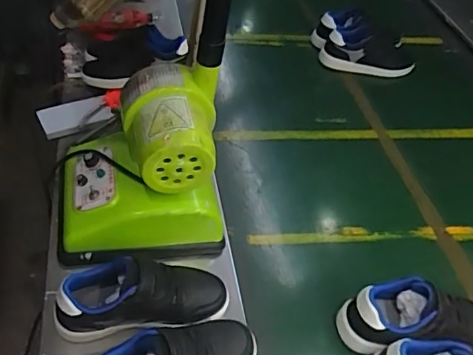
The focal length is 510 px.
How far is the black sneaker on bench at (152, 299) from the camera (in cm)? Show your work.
Edges: (54, 308), (223, 282)
True span ≈ 21.4 cm
Span in pixels = √((223 − 54)² + (308 − 282)²) = 171 px
Distance from the camera = focal length × true span / span in pixels = 510 × 21.4 / 171 = 63.8 cm
